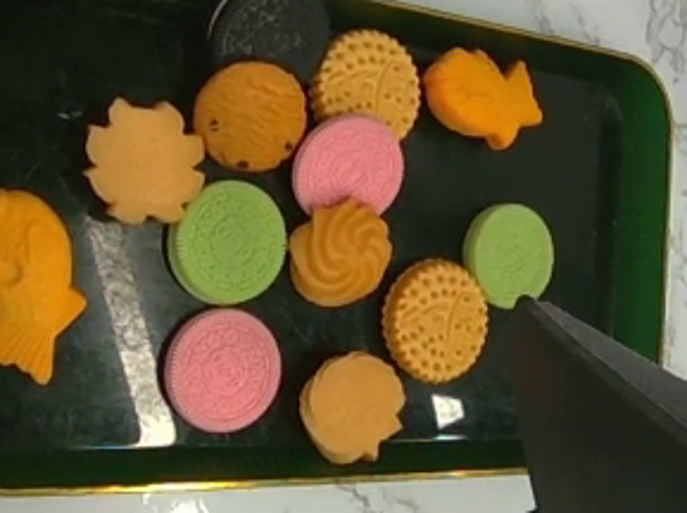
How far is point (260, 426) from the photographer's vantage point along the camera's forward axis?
35.2cm

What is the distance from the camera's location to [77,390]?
0.32 m

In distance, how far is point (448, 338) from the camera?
1.251 feet

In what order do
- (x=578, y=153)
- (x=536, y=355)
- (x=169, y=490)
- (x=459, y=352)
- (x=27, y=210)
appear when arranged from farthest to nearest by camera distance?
(x=578, y=153)
(x=459, y=352)
(x=169, y=490)
(x=27, y=210)
(x=536, y=355)

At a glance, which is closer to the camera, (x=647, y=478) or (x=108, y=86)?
(x=647, y=478)

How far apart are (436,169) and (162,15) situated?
131 millimetres

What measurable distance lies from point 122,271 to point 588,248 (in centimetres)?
22.1

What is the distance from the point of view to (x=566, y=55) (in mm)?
409

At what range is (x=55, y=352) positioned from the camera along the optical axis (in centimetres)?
31.1

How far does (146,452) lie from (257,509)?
0.178 ft

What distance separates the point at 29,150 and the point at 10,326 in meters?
0.06

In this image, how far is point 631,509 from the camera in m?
0.11

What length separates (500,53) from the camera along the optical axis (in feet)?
1.31

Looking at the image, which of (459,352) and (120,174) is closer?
(120,174)

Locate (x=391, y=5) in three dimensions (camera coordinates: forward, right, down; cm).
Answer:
(35.4, 1.8, -9.5)

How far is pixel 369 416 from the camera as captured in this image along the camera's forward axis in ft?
1.18

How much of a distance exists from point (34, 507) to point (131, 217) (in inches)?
4.12

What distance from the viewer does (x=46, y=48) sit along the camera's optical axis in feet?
1.01

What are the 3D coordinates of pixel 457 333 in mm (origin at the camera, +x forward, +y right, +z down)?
(383, 45, 31)

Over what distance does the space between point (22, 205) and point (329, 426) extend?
138 mm

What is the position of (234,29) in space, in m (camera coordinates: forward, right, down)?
(0.317, -0.038, -0.078)

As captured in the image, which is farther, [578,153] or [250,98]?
[578,153]

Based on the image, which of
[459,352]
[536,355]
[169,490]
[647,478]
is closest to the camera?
[647,478]
